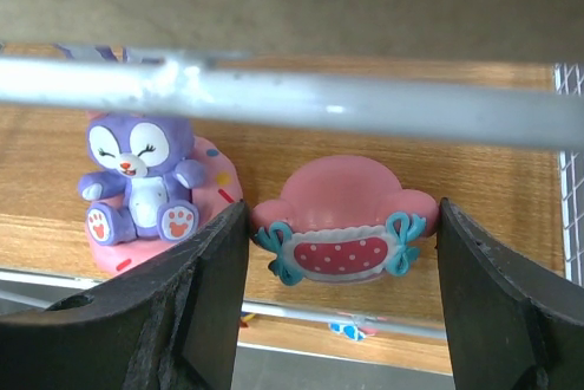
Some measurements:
The estimate for the length of the pink toy at (343,222) is 5.4 centimetres.
The estimated depth of the purple bunny from the camera is 16.1 centimetres.
The breadth of the pink toy at (343,222) is about 3.9 centimetres.
The estimated depth of the pink toy at (343,222) from the camera is 13.4 centimetres.
